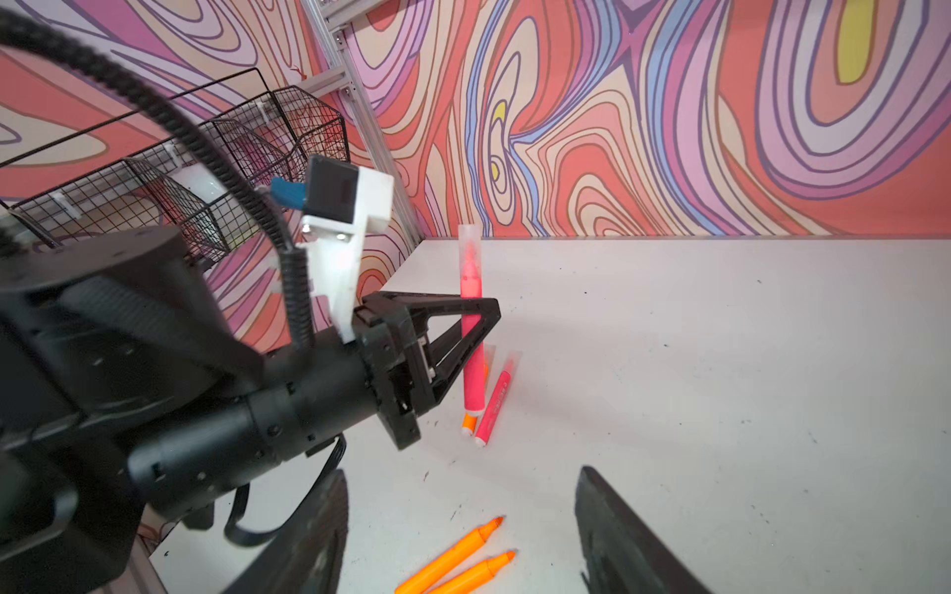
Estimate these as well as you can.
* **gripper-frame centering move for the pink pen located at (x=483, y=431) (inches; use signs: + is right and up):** (+1, -9)
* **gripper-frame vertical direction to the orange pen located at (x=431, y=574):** down
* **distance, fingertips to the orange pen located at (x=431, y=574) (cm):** 30
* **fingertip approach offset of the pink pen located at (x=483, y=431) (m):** 0.23
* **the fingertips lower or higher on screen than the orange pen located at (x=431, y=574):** higher
